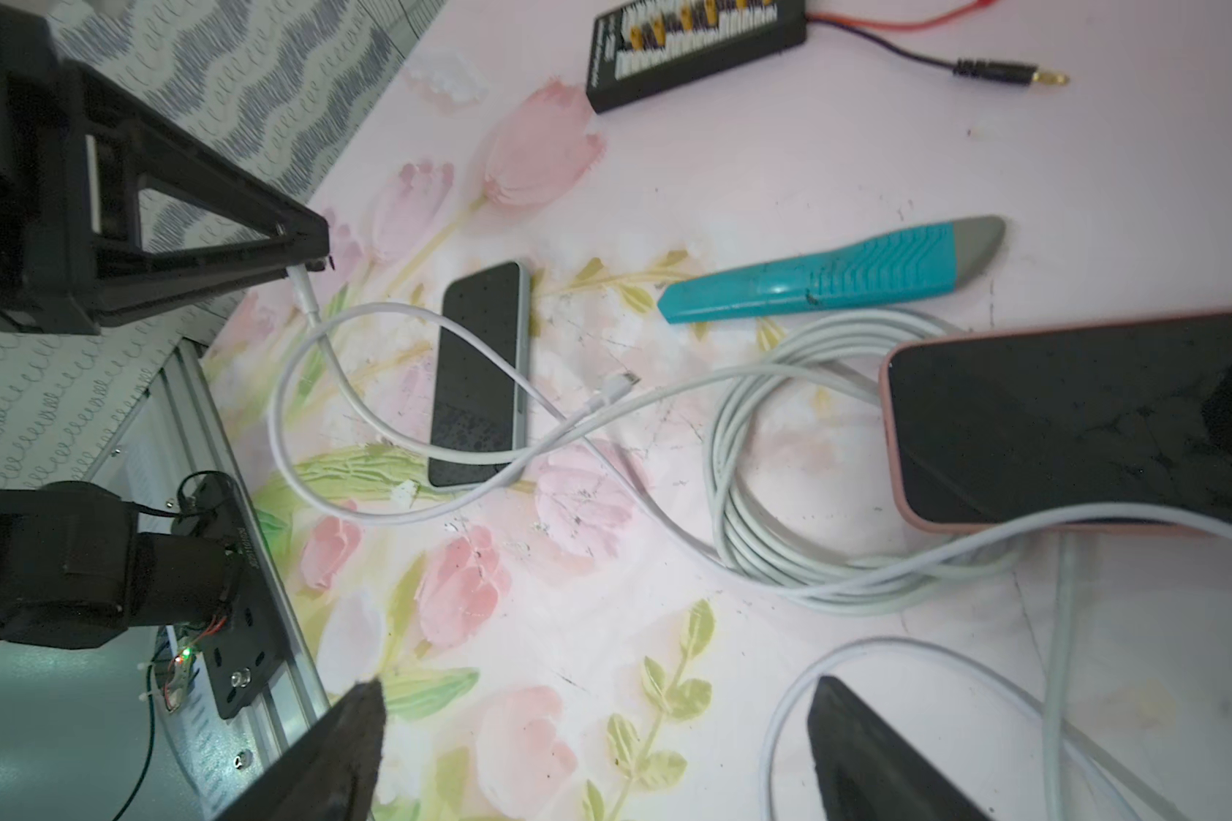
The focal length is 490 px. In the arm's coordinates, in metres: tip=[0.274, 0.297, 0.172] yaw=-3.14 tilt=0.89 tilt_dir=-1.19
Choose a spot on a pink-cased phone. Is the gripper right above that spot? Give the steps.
Pink-cased phone: at (1096, 425)
Where the gripper would land: (731, 658)
Offset right in the picture ≈ 0.146 m
Offset up in the picture ≈ 0.083 m
Picture right, in the arm's axes = (cos(yaw), sin(yaw)) = (cos(-3.14), sin(-3.14)) = (-1.000, -0.002)
Picture up, in the arm's axes = (-sin(yaw), cos(yaw)) = (0.002, -1.000)
Move = offset right × picture right + offset up × picture up = 0.146 × (-1.000, -0.002) + 0.083 × (0.002, -1.000) = (-0.146, -0.083) m
Target = tip + move = (0.274, 0.297) + (-0.146, -0.083) = (0.128, 0.214) m
Length of the move = √((-0.146)² + (-0.083)²) = 0.168 m
Lined up (within 0.02 m)? 0.168 ≥ 0.02, so no
